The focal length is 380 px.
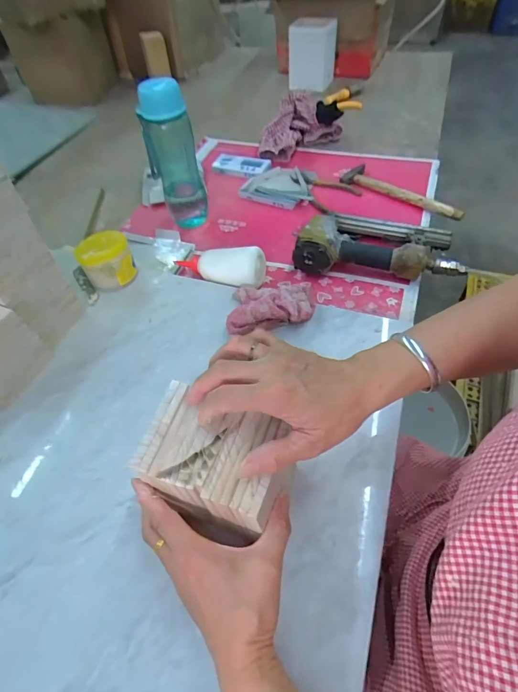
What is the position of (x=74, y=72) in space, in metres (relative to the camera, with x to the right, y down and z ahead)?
(-0.540, -0.802, 1.109)

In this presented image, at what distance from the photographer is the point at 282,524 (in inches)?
12.42

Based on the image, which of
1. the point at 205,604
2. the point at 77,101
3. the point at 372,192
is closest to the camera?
the point at 205,604

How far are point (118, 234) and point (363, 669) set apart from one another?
23.28 inches

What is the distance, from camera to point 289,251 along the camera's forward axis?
2.240 ft

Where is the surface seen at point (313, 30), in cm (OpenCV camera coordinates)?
(14.6, -84.2, 101.3)

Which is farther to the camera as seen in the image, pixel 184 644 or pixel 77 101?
pixel 77 101

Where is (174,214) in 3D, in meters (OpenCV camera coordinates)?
(-0.168, -0.261, 0.751)

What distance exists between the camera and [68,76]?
1143 millimetres

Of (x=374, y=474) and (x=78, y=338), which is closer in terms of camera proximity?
(x=374, y=474)

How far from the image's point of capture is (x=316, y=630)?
32.4 cm

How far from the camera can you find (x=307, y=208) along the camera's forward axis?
0.735 meters

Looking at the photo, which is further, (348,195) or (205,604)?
(348,195)

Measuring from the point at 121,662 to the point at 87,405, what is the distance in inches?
10.47

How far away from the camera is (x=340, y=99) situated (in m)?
1.030

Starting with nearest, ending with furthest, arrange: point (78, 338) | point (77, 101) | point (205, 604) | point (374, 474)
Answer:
point (205, 604) < point (374, 474) < point (78, 338) < point (77, 101)

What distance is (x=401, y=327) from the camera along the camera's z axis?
527mm

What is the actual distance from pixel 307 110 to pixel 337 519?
893 millimetres

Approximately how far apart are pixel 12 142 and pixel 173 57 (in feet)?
1.902

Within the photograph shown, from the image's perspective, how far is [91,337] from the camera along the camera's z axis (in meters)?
0.541

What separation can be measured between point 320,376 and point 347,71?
4.105 feet

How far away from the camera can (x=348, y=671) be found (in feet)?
1.012

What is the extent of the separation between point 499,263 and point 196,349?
1.584 meters
